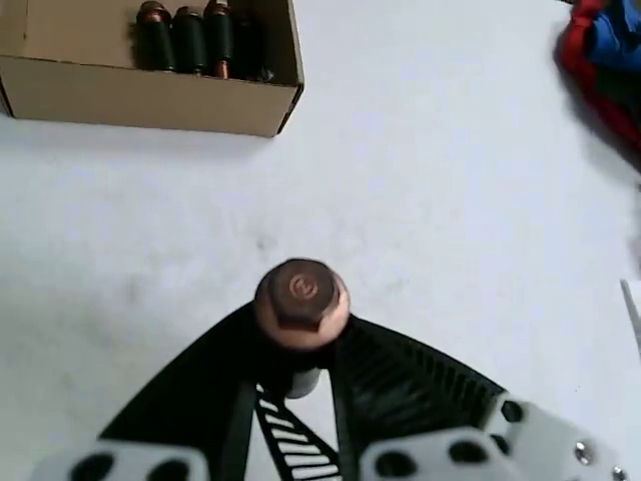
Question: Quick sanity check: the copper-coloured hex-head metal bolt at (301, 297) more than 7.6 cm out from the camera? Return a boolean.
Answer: true

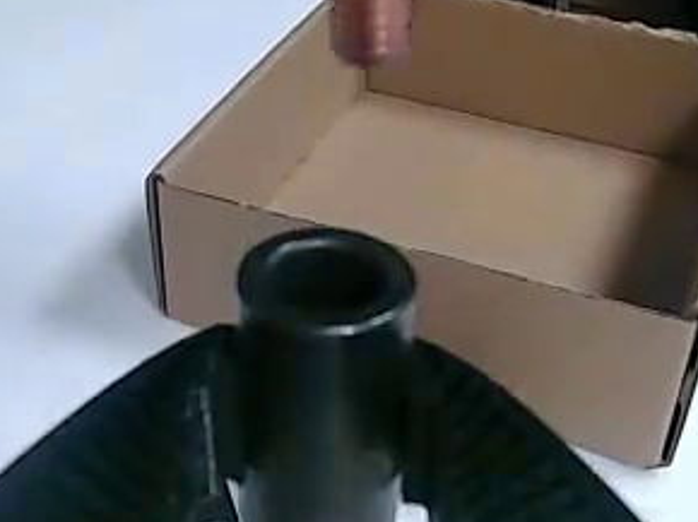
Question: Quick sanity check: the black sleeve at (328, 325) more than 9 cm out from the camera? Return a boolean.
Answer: true

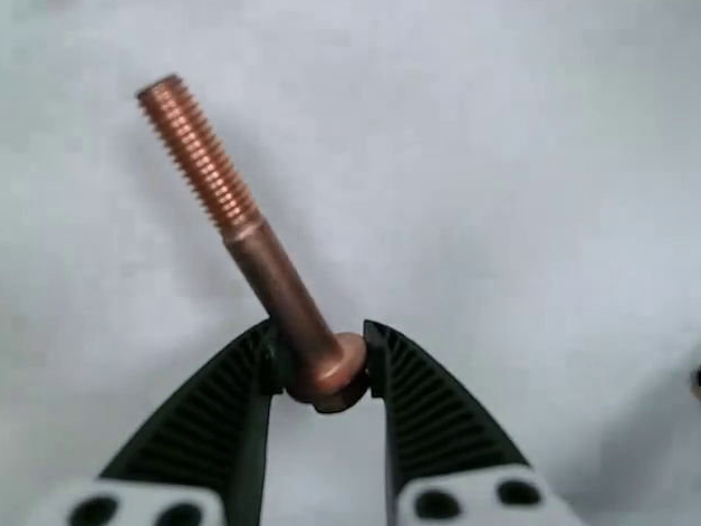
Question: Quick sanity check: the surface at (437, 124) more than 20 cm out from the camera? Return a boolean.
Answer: false

